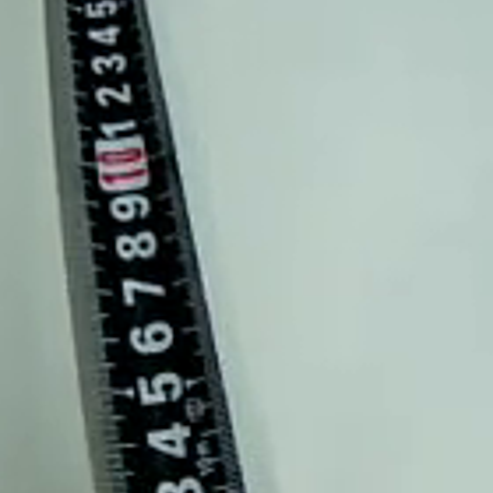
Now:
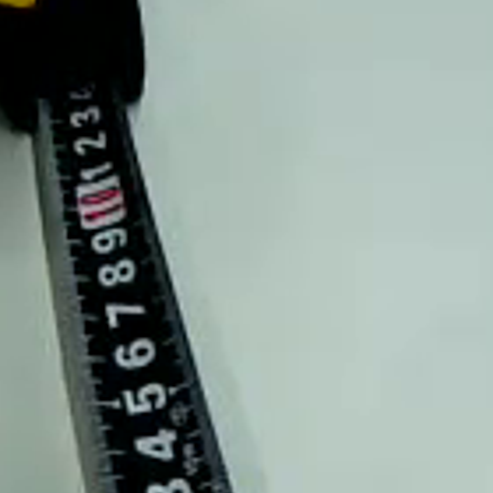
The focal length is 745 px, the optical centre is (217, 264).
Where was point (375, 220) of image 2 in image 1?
out of view
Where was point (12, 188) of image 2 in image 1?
out of view
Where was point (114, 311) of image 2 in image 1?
out of view
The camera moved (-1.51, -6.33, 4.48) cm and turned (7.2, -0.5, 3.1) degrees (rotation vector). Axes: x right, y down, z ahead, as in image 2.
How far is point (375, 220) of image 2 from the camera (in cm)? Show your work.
In image 1: out of view, so can't triangulate
Depth by eye ~ 17.4 cm
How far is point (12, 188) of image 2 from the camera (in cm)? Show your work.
In image 1: out of view, so can't triangulate
Depth by eye ~ 18.9 cm
